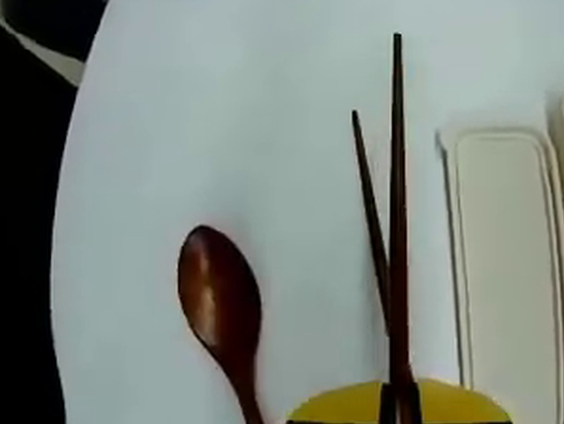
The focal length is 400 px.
Do you think the point at <101, 67> or the cream cutlery case at <506, 292> is closer to the camera? Return JSON.
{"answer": "cream cutlery case at <506, 292>"}
What distance is the brown wooden spoon at <224, 307> from the camera at, in metres? Round it. Return JSON.
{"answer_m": 0.18}
Can you tell how far the point at <366, 36> is from the camera, in metres? Round it. Return JSON.
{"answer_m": 0.20}
depth from camera for the point at <284, 188>
Use metres. Round it. Return JSON.
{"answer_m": 0.19}
Taking depth into account, what's the distance between the point at <218, 70> and the brown wooden spoon at <224, 307>, in metres? Round it. Return JSON.
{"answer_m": 0.13}
